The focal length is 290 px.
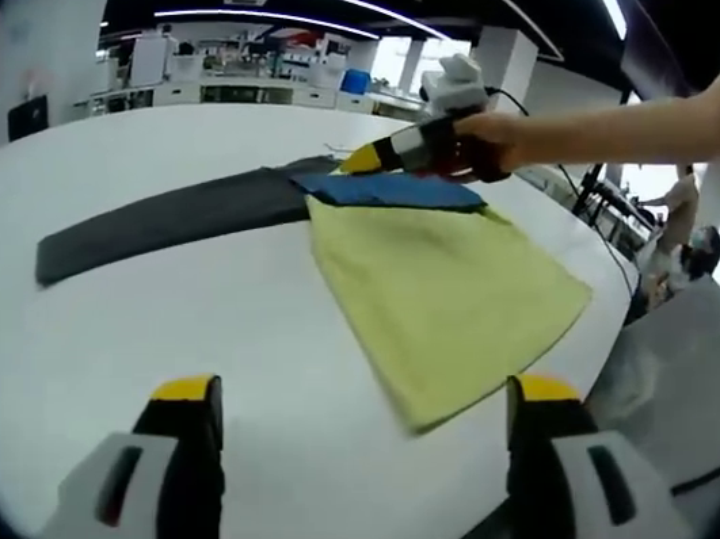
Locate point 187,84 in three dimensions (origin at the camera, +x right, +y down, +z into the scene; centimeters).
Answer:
(-132.9, -140.2, 154.9)

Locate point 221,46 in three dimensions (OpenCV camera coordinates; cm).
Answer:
(-288.2, -456.9, 402.7)

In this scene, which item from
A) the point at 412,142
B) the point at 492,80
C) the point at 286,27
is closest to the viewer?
the point at 412,142

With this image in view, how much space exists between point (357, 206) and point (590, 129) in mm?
298

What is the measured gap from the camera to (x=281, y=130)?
607 mm

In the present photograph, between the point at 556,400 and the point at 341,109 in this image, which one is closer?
the point at 556,400

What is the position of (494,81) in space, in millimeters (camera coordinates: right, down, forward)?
(2119, -2932, 3415)

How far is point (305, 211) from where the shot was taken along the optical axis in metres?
0.31

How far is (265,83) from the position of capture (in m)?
2.00

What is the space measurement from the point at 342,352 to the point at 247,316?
0.07m

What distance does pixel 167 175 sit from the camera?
324 millimetres

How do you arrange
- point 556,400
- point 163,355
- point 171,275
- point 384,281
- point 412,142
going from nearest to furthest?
point 556,400, point 163,355, point 171,275, point 384,281, point 412,142

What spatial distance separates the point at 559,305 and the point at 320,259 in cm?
28.6

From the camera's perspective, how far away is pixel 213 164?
1.232 feet

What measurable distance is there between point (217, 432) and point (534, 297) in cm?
32.7

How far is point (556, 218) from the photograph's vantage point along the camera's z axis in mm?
606

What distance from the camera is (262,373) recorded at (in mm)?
157

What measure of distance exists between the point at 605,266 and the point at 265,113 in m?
1.02

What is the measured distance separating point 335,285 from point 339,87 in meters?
2.71

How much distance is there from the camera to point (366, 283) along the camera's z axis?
239mm

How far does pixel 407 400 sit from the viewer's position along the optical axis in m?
0.16

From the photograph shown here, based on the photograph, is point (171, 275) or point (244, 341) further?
point (171, 275)
